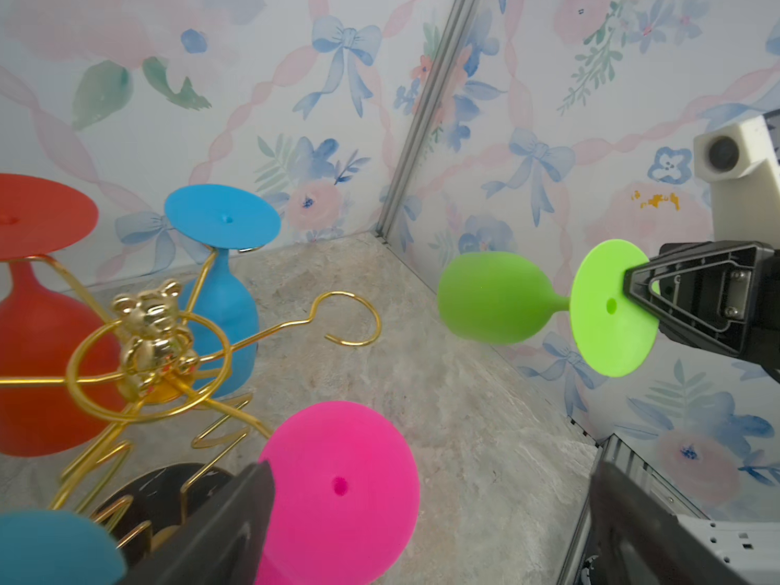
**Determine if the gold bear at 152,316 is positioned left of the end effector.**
Yes

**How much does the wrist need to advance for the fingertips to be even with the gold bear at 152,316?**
0.077 m

